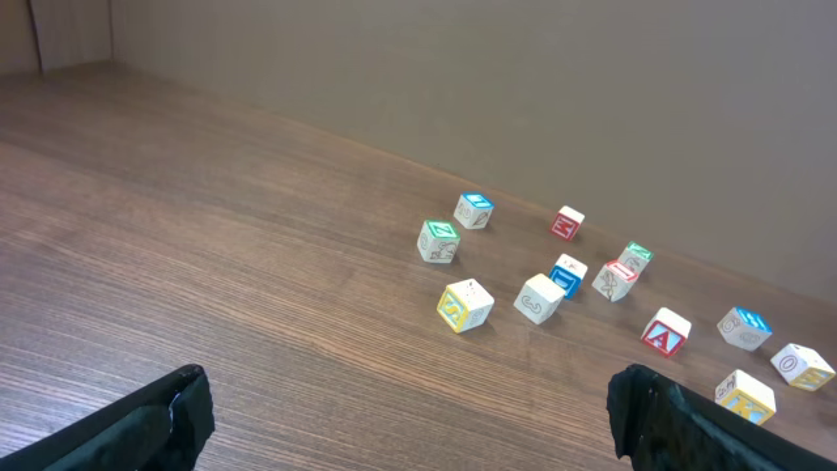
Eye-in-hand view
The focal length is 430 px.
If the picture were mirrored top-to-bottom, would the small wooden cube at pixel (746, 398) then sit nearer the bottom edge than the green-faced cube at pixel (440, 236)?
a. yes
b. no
b. no
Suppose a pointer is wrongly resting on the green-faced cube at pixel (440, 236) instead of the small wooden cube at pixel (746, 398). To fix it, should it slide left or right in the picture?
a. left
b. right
b. right
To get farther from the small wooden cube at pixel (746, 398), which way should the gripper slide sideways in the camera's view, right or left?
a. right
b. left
b. left
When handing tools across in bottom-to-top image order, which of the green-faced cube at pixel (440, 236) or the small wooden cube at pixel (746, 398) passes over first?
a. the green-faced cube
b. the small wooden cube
b. the small wooden cube
